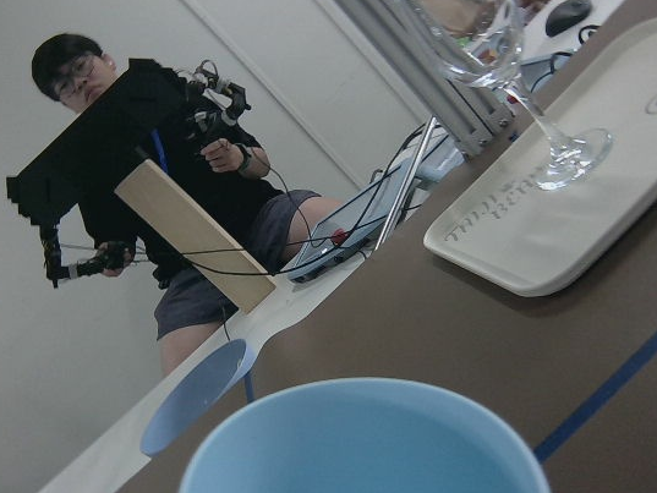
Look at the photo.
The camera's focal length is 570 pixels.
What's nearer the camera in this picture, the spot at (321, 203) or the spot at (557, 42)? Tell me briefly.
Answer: Looks like the spot at (557, 42).
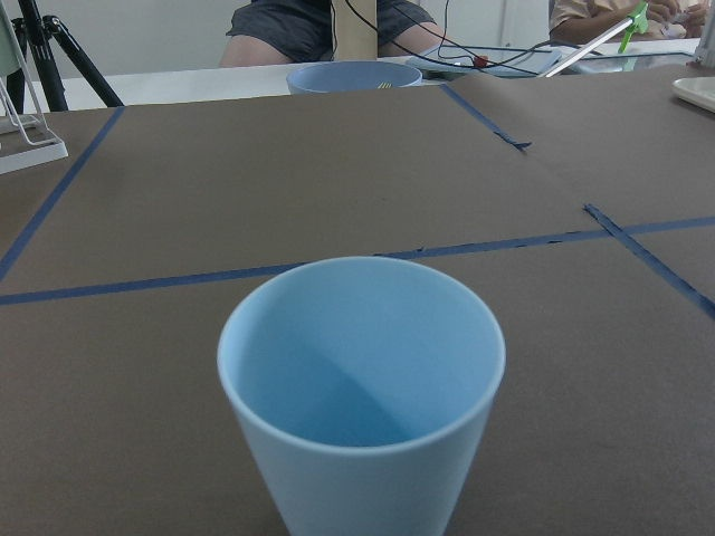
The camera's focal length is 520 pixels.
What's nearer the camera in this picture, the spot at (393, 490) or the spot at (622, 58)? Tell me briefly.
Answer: Looks like the spot at (393, 490).
